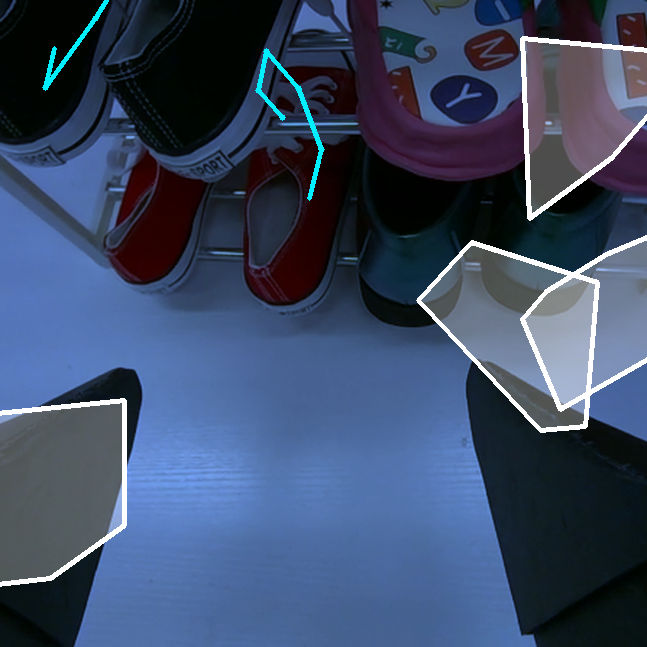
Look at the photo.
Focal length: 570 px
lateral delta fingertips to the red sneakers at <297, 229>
Left: 10 mm.

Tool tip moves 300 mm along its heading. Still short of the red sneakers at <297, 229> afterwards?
No.

